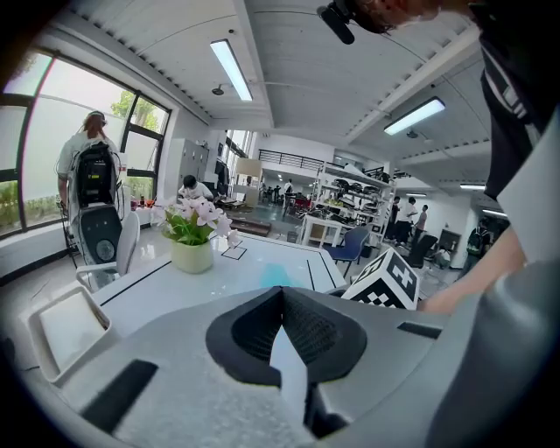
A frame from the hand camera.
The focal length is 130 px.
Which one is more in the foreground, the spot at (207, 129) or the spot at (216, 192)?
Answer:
The spot at (216, 192).
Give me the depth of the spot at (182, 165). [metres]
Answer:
2.22 m.
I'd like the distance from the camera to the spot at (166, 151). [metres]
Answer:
2.10 m.
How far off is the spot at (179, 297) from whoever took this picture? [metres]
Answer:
0.22 m.
